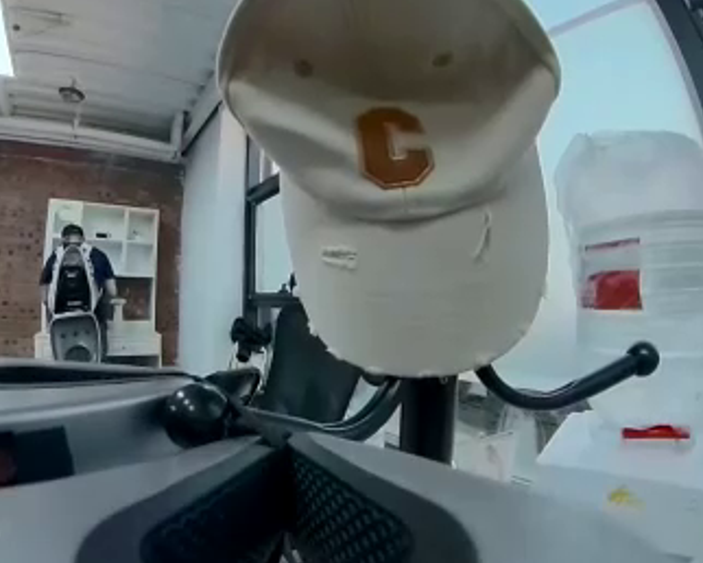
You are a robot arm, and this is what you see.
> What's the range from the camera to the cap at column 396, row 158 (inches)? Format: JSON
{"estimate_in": 5.4}
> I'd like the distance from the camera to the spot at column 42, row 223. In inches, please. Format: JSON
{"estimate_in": 83.5}
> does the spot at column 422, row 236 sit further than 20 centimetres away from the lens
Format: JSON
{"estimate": false}
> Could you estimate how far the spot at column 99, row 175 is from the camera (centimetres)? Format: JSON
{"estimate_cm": 246.4}
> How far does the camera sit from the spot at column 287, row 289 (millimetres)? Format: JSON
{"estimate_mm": 2071}
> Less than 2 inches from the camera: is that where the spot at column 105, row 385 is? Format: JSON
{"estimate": false}
